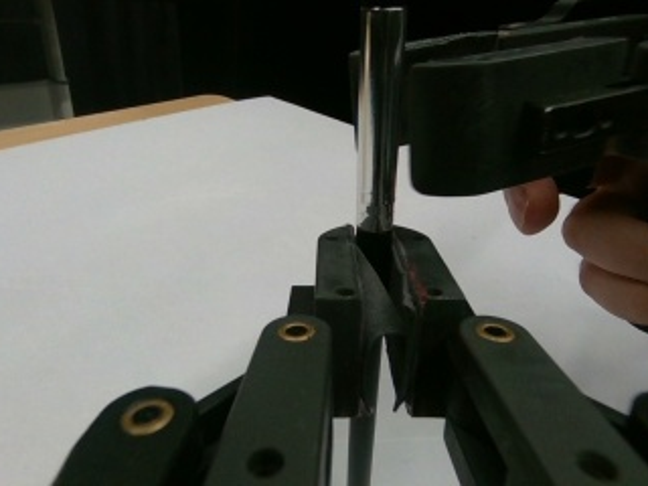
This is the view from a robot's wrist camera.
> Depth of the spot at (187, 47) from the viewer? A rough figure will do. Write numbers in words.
fifty-five inches
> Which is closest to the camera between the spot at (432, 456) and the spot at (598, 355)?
the spot at (432, 456)
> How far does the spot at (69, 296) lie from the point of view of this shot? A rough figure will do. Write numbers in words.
nine inches
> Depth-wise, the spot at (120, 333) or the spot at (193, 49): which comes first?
the spot at (120, 333)
